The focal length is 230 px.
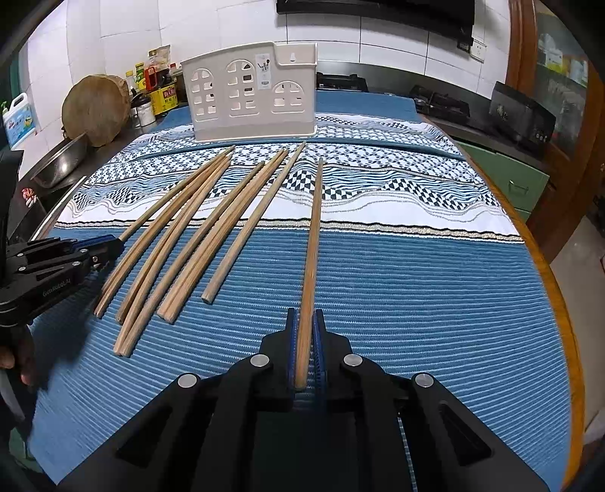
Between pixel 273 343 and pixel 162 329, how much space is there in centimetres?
9.0

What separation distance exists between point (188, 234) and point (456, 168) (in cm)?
34.2

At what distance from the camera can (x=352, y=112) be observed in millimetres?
402

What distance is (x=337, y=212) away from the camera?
0.20 metres

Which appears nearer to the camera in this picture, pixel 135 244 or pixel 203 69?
pixel 135 244

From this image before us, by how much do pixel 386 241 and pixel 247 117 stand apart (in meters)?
0.25

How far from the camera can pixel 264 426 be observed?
0.10m

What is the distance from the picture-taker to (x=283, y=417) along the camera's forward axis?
99 mm

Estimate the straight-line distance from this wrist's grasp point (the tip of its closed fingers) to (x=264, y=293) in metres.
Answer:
0.03

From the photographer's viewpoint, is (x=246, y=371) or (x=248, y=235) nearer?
(x=246, y=371)

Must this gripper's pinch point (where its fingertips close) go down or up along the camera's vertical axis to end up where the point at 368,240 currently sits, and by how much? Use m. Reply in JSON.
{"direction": "up", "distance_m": 0.050}

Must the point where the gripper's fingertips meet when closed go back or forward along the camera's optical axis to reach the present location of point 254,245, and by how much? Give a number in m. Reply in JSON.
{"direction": "forward", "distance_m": 0.045}

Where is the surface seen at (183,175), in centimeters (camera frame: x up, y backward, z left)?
(10.3, -25.5, 14.9)

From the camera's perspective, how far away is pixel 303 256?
0.17 m

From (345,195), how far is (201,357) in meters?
0.18

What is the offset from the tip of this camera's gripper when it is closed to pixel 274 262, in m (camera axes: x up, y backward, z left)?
(0.033, -0.034, 0.020)

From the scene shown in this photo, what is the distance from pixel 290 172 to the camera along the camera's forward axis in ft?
0.79

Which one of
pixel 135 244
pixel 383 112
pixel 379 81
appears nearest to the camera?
pixel 135 244

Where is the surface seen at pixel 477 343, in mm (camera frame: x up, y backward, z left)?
(-57, -114, -117)

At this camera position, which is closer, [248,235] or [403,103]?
[248,235]

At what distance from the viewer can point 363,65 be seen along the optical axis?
0.76 metres

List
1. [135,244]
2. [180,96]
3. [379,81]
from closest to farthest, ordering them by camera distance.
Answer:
1. [135,244]
2. [180,96]
3. [379,81]

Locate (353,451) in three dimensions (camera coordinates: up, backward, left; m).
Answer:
(-0.097, -0.085, -0.026)

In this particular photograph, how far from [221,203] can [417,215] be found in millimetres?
179

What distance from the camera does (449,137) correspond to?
1.193 feet

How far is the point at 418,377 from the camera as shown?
0.07 meters
